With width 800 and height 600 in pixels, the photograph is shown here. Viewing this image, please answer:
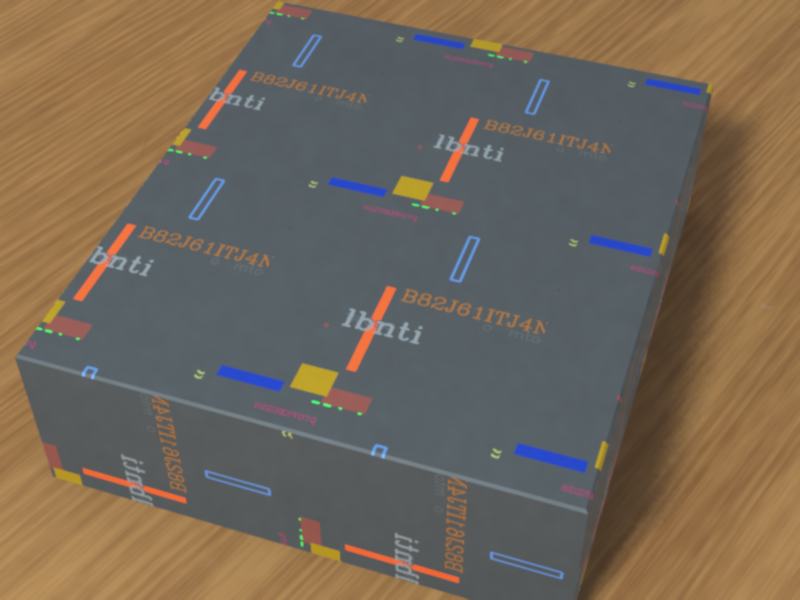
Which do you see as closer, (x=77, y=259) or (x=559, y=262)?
(x=559, y=262)

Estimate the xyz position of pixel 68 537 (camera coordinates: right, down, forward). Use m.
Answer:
(-0.103, 0.074, 0.405)

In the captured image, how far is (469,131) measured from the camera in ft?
1.482

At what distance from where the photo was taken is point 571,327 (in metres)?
0.386

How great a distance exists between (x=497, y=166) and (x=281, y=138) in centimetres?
7.5

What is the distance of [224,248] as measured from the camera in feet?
1.348

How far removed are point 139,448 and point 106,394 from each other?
0.077ft

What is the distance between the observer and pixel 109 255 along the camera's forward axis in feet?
1.341

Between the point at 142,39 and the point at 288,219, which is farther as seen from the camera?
the point at 142,39

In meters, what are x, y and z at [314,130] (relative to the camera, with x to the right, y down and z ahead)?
(-0.030, -0.059, 0.452)

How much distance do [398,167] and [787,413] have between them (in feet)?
0.508

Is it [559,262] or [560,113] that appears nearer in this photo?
[559,262]

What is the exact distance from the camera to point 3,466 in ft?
1.393

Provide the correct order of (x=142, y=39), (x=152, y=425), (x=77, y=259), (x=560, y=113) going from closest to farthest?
(x=152, y=425), (x=560, y=113), (x=77, y=259), (x=142, y=39)

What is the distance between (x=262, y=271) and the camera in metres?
0.403

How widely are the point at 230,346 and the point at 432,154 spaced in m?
0.107

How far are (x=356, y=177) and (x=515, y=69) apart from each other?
8.3cm

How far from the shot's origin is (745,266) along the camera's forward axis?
1.604 ft

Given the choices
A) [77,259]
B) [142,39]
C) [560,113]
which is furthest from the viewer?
[142,39]

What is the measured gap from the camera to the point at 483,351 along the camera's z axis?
38.0 cm

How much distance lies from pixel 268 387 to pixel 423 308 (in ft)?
0.178

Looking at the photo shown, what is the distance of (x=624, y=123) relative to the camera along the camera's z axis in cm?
45.4

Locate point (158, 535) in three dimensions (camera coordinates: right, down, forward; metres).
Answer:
(-0.075, 0.073, 0.406)
